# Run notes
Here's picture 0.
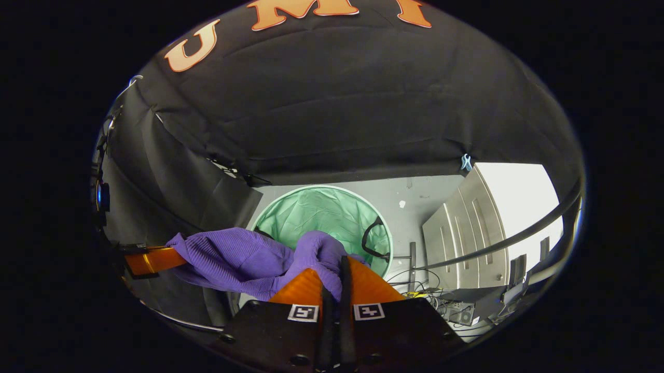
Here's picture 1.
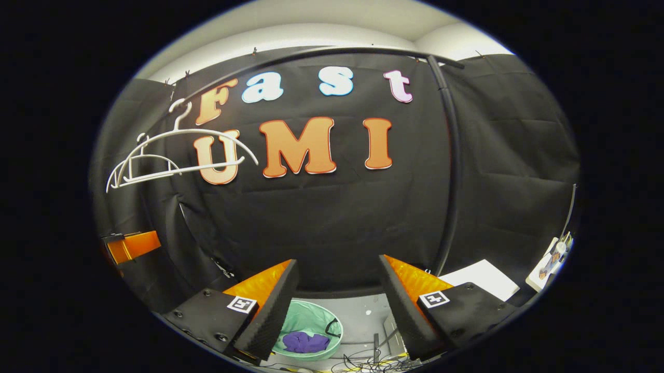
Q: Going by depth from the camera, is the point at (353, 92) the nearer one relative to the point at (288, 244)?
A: Yes
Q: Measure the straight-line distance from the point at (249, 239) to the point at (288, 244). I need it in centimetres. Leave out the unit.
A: 23.8
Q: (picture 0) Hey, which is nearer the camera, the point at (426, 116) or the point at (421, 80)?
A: point at (421, 80)
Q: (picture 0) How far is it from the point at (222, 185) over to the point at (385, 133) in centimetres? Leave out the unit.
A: 94.7
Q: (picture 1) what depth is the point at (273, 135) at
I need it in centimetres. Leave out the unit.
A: 76.3
